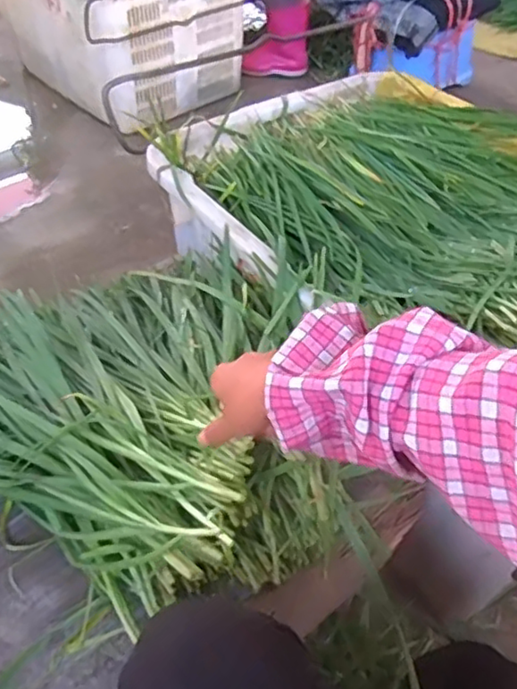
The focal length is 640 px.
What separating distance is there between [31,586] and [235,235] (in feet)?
1.317

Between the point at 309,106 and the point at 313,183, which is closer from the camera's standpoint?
the point at 313,183

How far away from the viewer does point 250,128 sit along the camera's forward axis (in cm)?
90.3

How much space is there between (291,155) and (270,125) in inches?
3.84

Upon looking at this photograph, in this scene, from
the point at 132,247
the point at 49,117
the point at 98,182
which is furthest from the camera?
the point at 49,117

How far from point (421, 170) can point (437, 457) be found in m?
0.643

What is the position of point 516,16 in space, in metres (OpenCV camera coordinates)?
(0.847, -1.077, 2.071)

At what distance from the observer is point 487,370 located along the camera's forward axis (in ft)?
0.887

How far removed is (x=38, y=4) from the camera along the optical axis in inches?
60.83

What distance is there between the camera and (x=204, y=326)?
0.620m

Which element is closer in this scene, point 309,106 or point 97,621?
point 97,621

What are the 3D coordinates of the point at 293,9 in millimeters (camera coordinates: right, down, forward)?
(95, -917, 1718)

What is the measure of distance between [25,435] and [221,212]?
33.6 cm

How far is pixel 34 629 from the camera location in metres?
0.492

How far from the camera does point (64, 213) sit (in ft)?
4.549

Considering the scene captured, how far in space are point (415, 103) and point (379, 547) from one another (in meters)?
0.663

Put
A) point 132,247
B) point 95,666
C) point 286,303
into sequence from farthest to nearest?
point 132,247, point 286,303, point 95,666

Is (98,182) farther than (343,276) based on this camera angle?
Yes

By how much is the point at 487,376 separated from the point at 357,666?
0.583 meters

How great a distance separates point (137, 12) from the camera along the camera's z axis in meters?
1.395

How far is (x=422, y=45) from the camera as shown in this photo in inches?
61.33

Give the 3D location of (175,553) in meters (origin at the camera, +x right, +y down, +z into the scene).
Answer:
(-0.054, 0.136, 0.420)

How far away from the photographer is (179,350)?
59.2 centimetres
